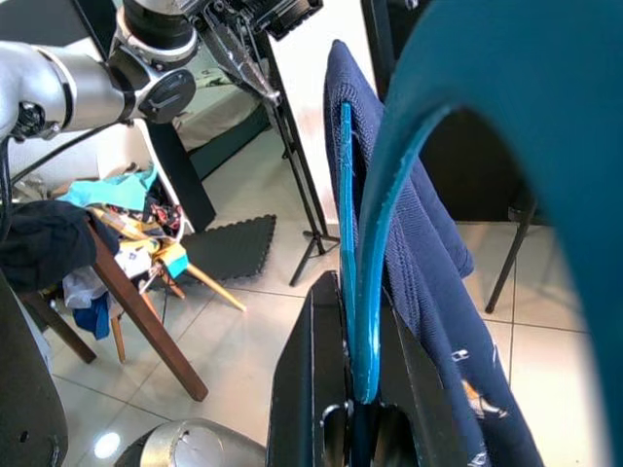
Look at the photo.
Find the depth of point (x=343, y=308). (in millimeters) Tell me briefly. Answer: Roughly 81 mm from the viewpoint.
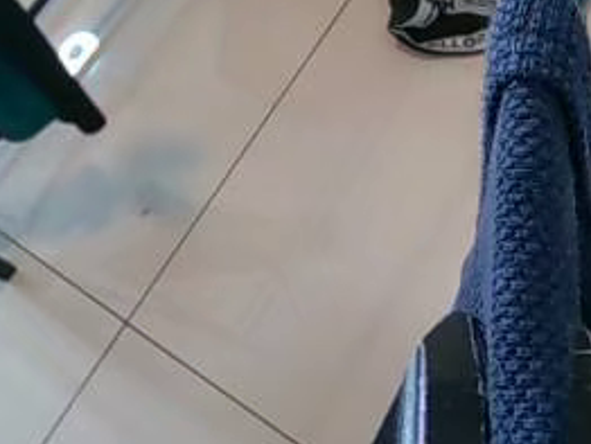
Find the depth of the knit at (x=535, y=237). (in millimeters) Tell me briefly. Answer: Roughly 83 mm from the viewpoint.
